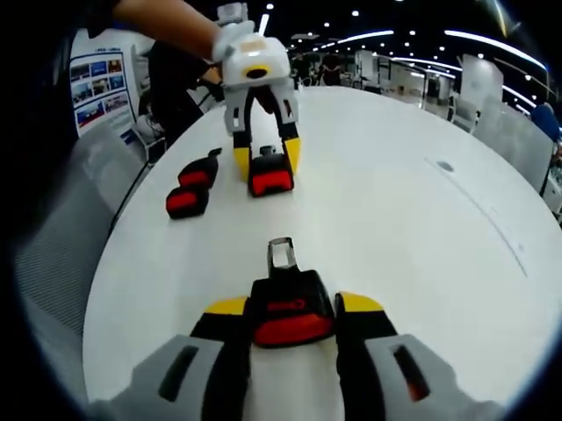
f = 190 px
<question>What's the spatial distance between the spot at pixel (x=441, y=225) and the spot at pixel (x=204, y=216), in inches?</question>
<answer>About 10.8 inches.</answer>
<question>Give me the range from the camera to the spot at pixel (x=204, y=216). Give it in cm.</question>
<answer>About 20.3 centimeters.</answer>
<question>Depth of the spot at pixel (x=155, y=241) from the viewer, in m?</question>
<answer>About 0.180 meters.</answer>
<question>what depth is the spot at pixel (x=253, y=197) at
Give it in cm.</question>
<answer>About 21.8 centimeters.</answer>
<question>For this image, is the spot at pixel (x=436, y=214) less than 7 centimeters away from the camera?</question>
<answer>No.</answer>
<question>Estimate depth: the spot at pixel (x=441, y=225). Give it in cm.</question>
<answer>About 15.4 centimeters.</answer>
